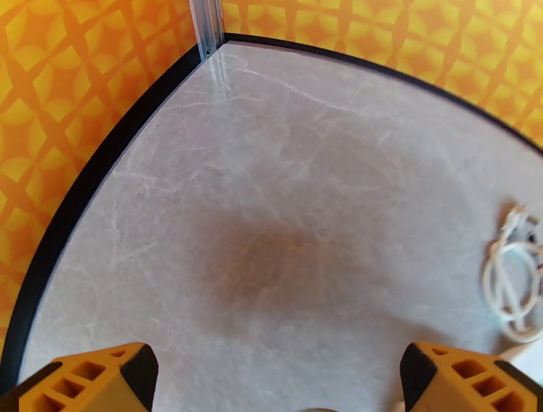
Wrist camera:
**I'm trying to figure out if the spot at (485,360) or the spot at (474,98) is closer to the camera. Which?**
the spot at (485,360)

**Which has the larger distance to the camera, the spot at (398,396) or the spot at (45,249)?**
the spot at (45,249)

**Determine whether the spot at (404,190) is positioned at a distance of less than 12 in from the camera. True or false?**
true

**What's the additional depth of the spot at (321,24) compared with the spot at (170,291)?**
4.5 in

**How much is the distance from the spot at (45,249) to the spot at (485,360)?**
14.0 in

